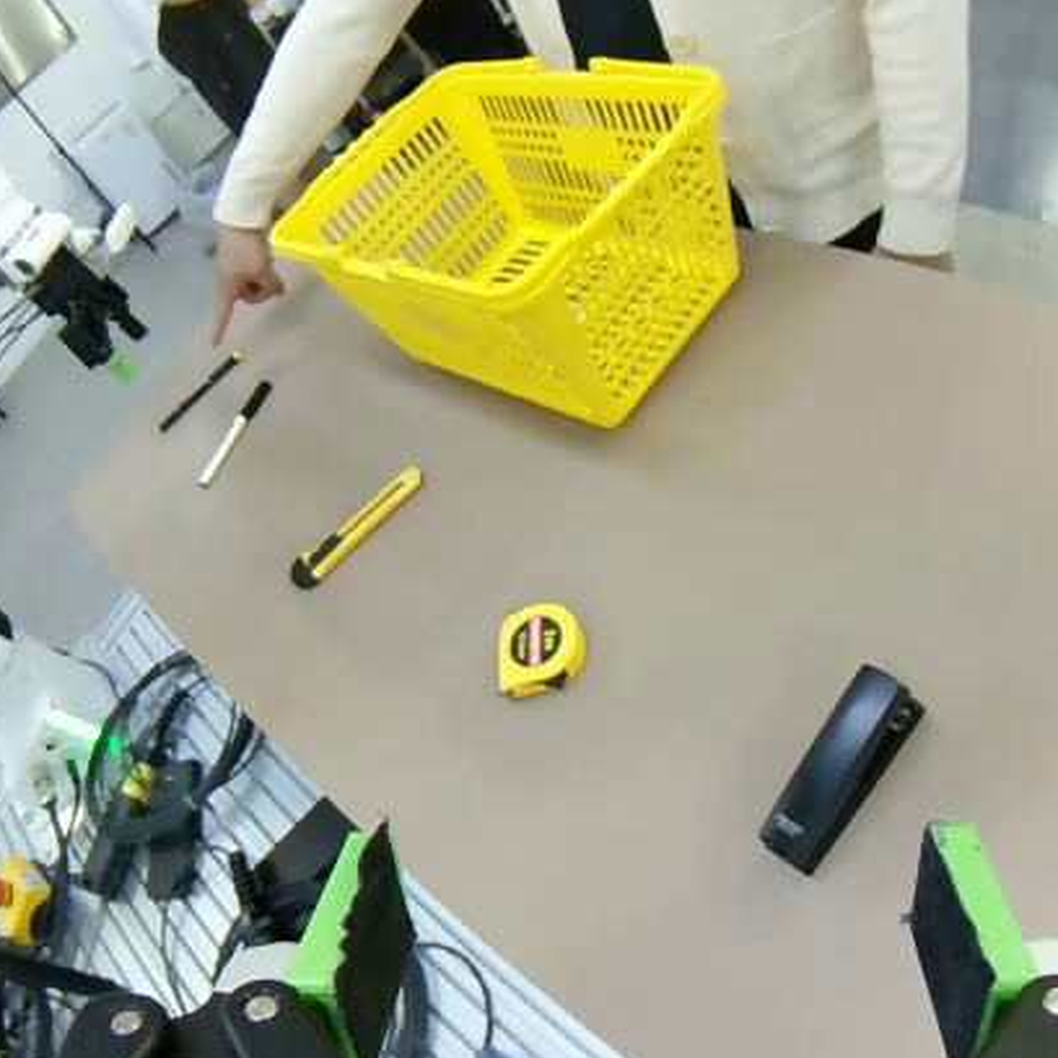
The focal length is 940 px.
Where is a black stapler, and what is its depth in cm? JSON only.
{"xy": [875, 714], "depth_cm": 48.9}
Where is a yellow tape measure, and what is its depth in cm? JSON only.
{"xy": [540, 636], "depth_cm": 63.5}
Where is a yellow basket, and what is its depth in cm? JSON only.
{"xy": [530, 213], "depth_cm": 90.4}
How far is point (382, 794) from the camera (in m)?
0.636
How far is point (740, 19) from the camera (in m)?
0.713
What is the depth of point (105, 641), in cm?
108.1
